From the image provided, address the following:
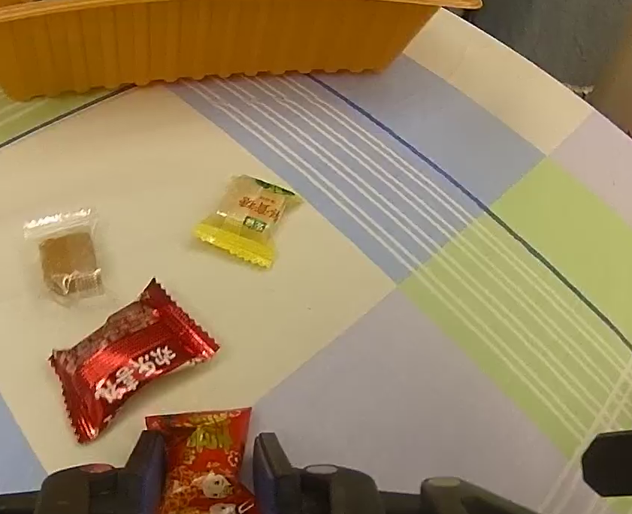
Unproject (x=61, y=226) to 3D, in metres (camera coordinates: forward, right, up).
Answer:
(0.212, -0.103, 0.014)

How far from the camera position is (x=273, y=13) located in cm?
25.1

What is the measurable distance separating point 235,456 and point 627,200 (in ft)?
0.904

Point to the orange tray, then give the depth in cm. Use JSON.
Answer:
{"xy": [196, 43], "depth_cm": 25.8}

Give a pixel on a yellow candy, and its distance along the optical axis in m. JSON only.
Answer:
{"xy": [245, 220], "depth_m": 0.217}

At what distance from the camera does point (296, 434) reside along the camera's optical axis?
0.579 ft

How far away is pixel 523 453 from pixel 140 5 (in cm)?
23.8

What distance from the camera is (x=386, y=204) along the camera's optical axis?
253 millimetres

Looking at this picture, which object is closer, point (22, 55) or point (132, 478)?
point (132, 478)

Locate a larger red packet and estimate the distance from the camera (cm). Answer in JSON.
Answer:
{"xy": [132, 359], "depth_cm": 16.7}

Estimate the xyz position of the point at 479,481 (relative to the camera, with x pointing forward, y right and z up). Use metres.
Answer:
(0.178, 0.059, -0.075)

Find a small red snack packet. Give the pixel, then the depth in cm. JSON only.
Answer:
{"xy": [205, 483], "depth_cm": 13.9}

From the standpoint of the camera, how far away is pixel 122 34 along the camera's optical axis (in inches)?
9.25

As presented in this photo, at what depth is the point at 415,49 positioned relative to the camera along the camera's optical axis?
1.158 ft

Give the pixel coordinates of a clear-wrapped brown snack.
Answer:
(68, 258)

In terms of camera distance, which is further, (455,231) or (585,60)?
(585,60)

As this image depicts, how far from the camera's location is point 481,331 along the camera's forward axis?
21.8 cm

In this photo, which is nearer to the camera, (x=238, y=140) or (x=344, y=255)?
(x=344, y=255)

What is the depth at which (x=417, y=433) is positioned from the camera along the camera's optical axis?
185 millimetres

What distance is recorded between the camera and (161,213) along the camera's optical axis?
0.738 ft

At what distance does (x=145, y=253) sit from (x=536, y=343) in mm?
163

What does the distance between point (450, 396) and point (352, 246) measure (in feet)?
0.241
